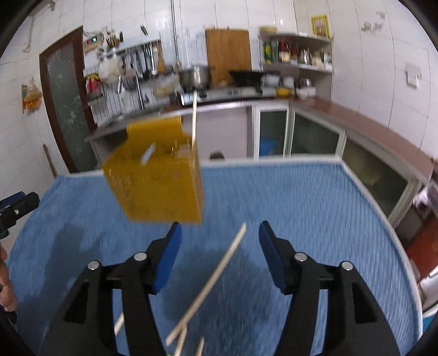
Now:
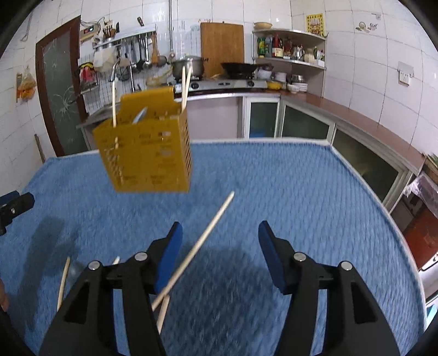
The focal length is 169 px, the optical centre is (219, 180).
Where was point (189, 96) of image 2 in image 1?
[197, 108]
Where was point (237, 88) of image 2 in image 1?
[246, 97]
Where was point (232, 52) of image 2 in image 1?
[238, 59]
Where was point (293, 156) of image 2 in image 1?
[305, 178]
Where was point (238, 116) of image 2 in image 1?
[247, 125]
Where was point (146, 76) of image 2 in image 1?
[153, 85]
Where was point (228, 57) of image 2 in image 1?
[235, 63]
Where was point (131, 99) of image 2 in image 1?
[139, 130]
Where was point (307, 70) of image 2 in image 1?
[315, 74]
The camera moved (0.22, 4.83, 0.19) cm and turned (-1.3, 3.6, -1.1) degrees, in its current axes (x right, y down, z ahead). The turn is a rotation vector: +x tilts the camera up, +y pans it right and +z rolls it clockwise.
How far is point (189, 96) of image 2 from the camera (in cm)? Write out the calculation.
Same point in image 1: (197, 108)
Lens distortion: too large to triangulate
Depth by eye ≈ 96.5 cm
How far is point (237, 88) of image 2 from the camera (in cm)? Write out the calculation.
Same point in image 1: (246, 97)
Lens distortion: too large to triangulate
Depth by eye ≈ 110.1 cm
